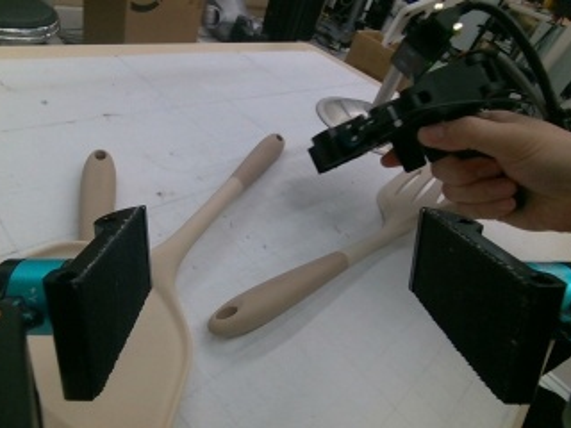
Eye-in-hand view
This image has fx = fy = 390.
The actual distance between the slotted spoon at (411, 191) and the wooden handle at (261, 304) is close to 8.5 in.
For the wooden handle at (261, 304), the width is 0.7 in.
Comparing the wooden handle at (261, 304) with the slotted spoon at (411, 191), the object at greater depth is the slotted spoon.
